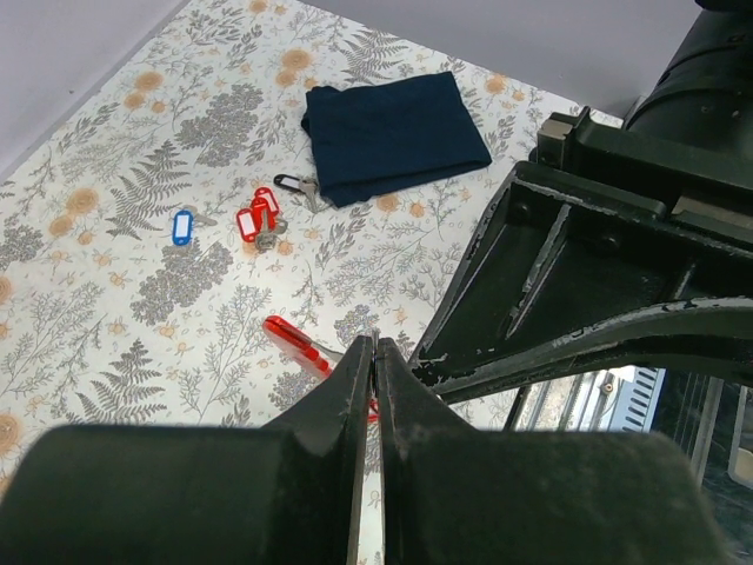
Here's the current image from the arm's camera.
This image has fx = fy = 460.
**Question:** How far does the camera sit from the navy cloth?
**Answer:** That's 60.7 cm.

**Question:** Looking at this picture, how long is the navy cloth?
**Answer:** I'd put the navy cloth at 22.1 cm.

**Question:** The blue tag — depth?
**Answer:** 57.6 cm or so.

